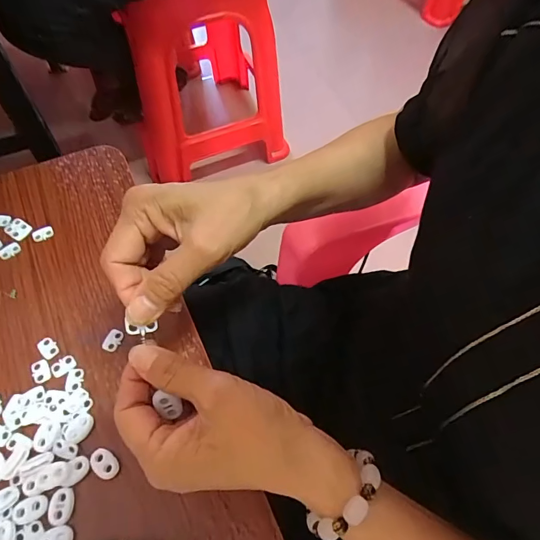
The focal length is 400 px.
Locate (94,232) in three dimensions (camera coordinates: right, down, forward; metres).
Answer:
(-0.174, -0.037, 0.401)

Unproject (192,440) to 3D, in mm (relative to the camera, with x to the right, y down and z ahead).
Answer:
(-41, 90, 214)

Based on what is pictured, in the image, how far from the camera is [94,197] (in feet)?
1.375

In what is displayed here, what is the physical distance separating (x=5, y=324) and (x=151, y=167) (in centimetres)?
77.0

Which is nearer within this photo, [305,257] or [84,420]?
[84,420]

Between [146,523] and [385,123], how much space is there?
0.385 m

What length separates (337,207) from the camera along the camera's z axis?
365 millimetres

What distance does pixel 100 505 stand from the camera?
0.286 metres

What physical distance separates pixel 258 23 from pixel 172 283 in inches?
35.17

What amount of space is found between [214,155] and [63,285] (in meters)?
0.790

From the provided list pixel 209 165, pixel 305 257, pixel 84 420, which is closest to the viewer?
pixel 84 420

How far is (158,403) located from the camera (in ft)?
0.795

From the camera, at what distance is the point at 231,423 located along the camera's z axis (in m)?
0.204

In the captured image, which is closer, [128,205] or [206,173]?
[128,205]

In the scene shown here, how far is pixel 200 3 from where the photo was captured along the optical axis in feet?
2.633

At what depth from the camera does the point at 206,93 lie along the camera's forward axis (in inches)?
54.85

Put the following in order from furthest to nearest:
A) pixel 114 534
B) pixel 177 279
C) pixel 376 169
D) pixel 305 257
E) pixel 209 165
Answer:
1. pixel 209 165
2. pixel 305 257
3. pixel 376 169
4. pixel 114 534
5. pixel 177 279

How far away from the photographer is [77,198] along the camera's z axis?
420 millimetres

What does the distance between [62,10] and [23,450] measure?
70.7cm

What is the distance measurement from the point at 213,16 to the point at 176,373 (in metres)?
0.842

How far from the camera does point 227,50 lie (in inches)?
47.78

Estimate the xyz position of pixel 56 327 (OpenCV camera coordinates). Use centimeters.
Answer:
(-18.4, 5.0, 34.8)
